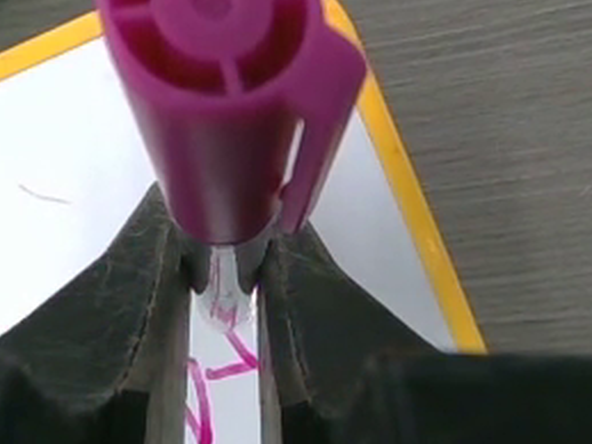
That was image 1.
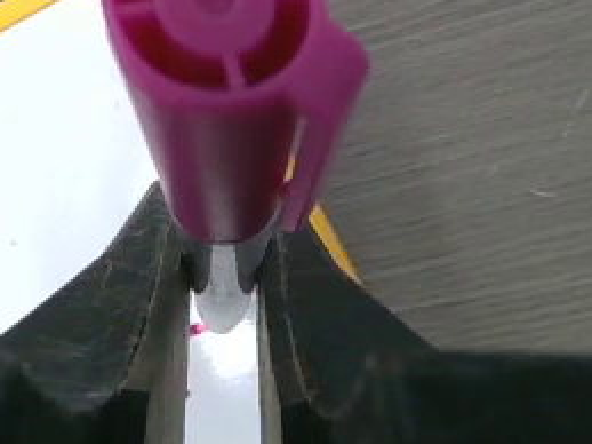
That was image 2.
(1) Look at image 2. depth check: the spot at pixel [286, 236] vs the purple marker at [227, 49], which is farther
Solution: The spot at pixel [286, 236]
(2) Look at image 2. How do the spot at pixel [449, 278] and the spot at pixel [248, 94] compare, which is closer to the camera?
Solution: The spot at pixel [248, 94]
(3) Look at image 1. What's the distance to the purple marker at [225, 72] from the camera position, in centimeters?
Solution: 5.6 cm
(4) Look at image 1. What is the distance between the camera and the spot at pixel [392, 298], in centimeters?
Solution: 19.9 cm
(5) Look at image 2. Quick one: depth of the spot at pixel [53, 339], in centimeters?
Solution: 8.5 cm
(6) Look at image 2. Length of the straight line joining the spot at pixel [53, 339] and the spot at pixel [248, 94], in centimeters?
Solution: 3.8 cm
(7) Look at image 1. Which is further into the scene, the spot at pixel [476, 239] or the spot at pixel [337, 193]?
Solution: The spot at pixel [476, 239]
